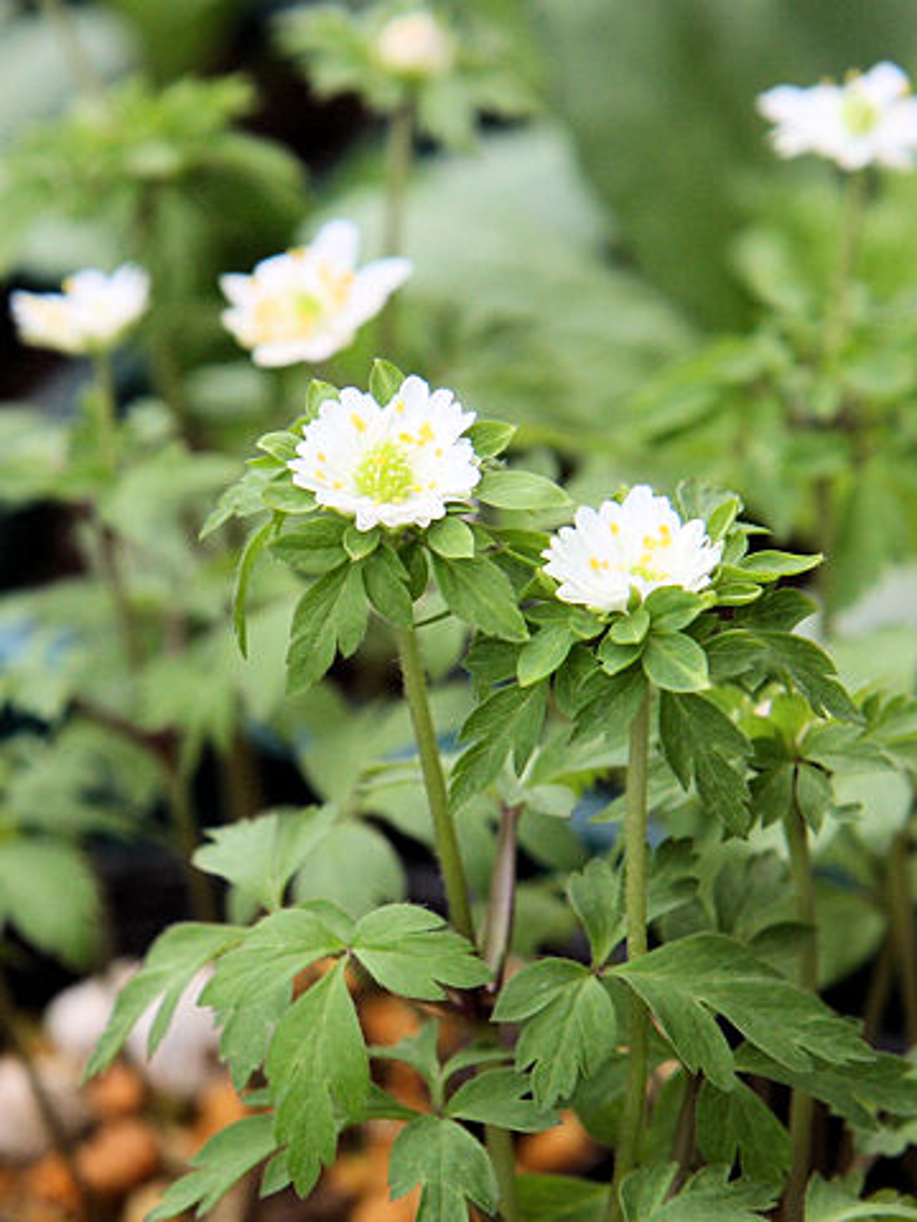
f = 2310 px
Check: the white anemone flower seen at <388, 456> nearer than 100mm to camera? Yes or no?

No.

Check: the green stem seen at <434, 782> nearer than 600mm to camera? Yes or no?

Yes.

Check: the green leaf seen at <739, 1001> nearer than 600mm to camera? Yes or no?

Yes.

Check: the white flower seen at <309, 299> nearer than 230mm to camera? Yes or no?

No.

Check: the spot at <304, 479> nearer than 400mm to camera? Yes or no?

Yes.

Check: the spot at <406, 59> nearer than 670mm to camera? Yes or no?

Yes.

